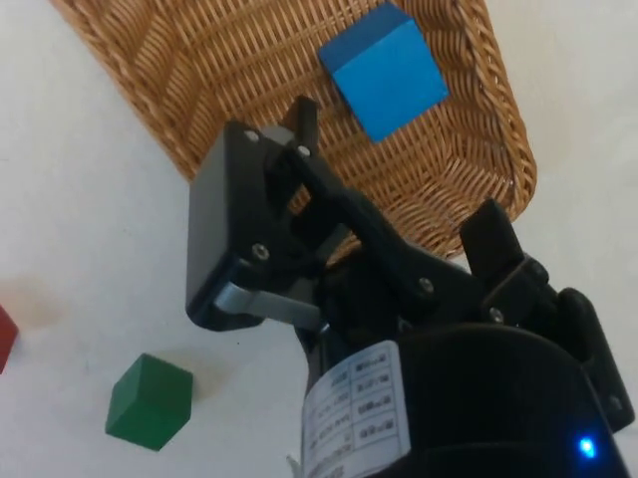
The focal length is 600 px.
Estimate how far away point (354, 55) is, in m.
0.328
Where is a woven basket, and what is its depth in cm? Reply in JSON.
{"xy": [195, 64], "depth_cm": 36.3}
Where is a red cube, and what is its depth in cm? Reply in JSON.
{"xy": [7, 328], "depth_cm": 46.5}
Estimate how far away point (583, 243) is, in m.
0.502
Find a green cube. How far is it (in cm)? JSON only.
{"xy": [152, 398], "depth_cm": 48.0}
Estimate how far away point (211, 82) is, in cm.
36.9
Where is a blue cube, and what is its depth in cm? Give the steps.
Location: (382, 67)
Edges: (356, 22), (415, 117)
Span in the image = √((415 − 356)² + (117 − 22)²) = 112 px
Real span ≈ 6.4 cm
Distance from the camera = focal length × real span / span in the image = 600 × 6.4 / 112 = 34.3 cm
